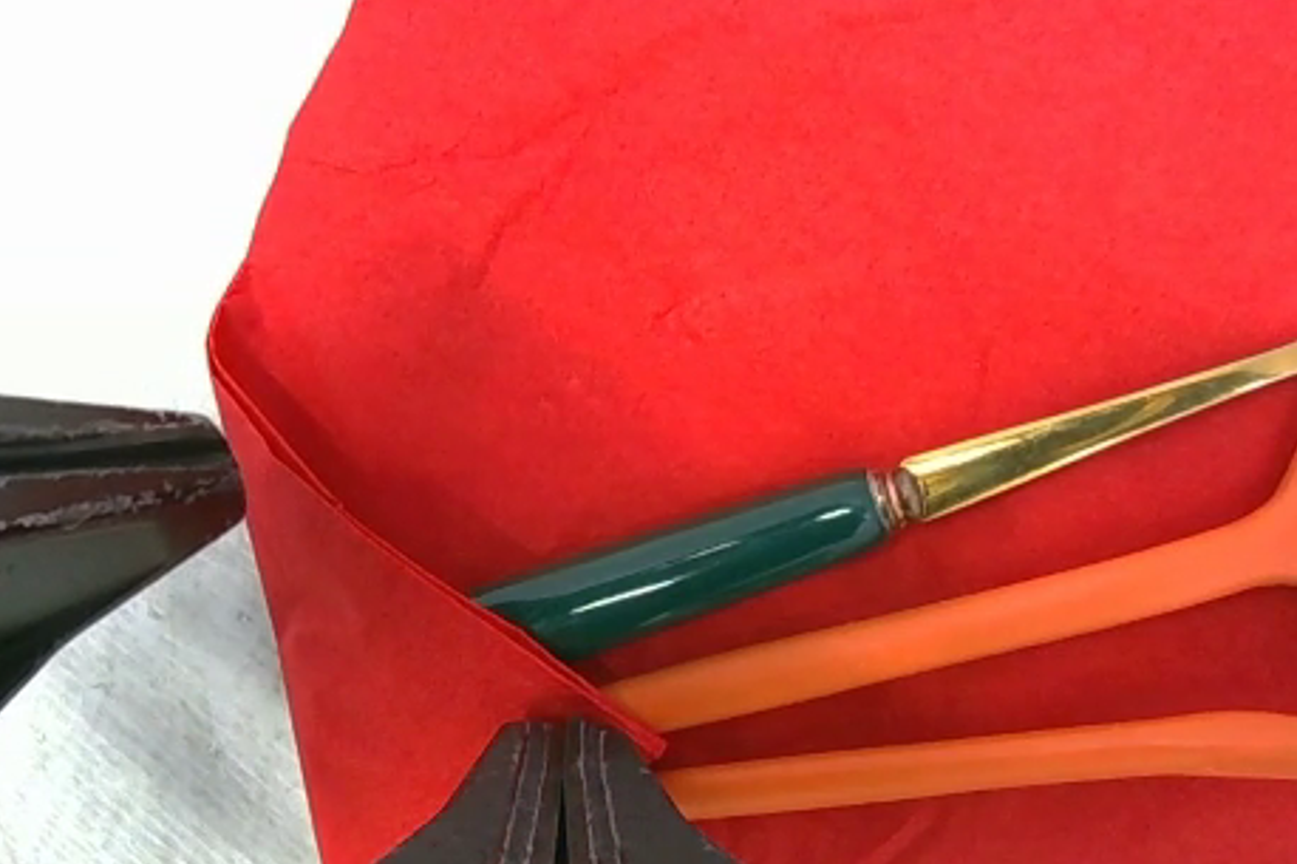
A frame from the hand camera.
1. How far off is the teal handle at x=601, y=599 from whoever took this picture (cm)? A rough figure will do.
15 cm
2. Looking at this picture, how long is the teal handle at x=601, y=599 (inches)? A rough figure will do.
2 in
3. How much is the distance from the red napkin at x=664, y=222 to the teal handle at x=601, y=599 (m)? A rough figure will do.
0.05 m
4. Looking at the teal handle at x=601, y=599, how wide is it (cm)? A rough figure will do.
1 cm
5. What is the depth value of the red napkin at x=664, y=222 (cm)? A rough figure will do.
14 cm
